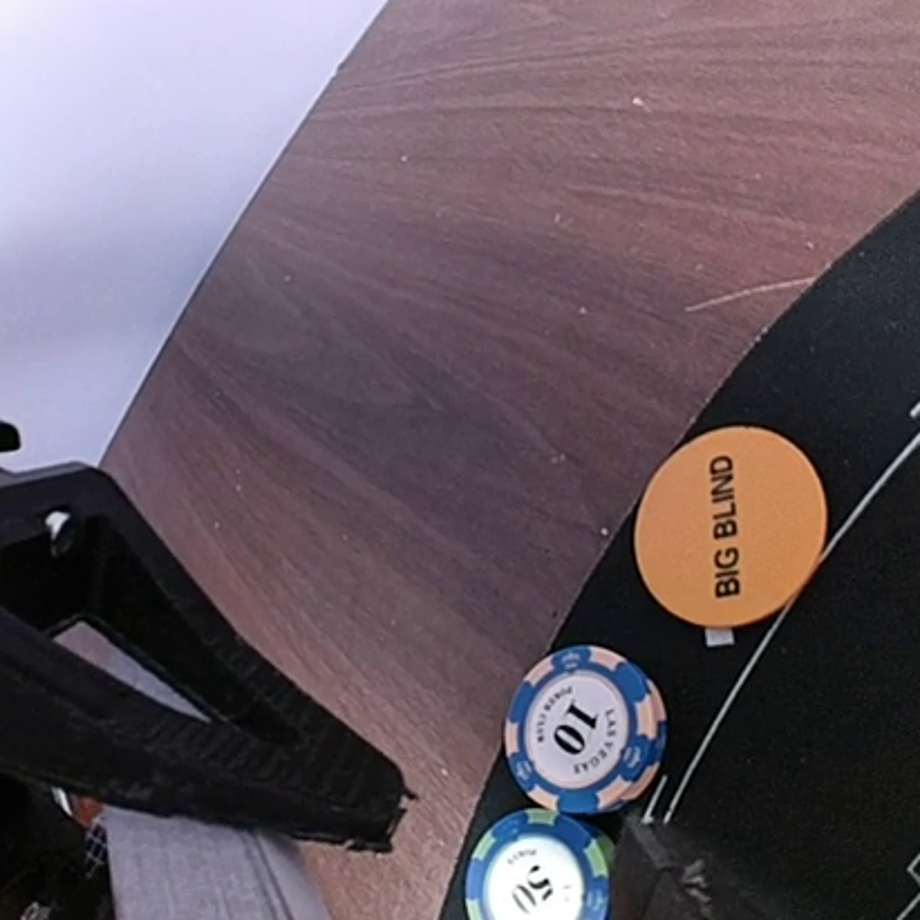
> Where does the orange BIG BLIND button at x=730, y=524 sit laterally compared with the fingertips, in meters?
0.076 m right.
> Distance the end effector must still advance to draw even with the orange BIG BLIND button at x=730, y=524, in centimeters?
8.1 cm.
